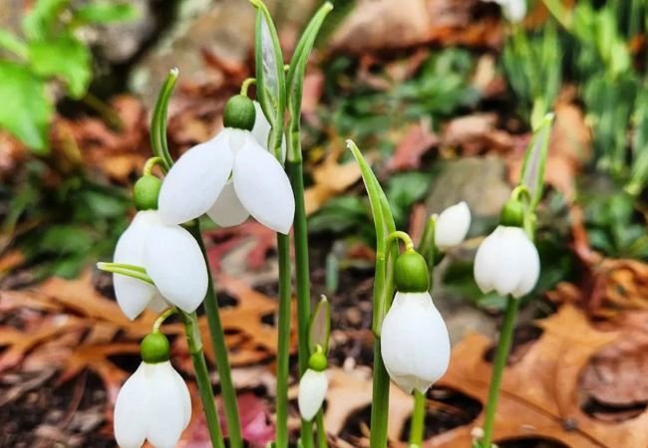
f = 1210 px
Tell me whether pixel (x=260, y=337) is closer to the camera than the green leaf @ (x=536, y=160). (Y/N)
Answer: N
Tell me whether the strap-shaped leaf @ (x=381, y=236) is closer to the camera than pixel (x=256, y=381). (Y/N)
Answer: Y
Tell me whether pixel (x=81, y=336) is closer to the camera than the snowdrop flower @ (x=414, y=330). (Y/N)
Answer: N
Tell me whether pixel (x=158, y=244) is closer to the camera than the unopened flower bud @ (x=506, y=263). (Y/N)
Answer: Y
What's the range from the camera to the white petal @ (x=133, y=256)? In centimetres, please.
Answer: about 25.5 centimetres
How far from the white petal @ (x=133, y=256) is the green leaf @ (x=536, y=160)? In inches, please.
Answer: about 4.2 inches
